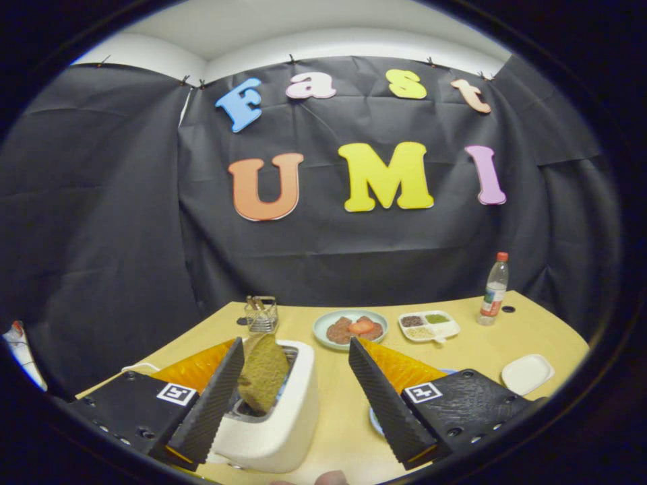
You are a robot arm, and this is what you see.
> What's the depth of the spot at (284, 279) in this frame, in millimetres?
828 mm
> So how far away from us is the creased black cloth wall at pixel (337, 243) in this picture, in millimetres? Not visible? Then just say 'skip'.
807 mm
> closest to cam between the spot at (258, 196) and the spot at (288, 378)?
The spot at (288, 378)
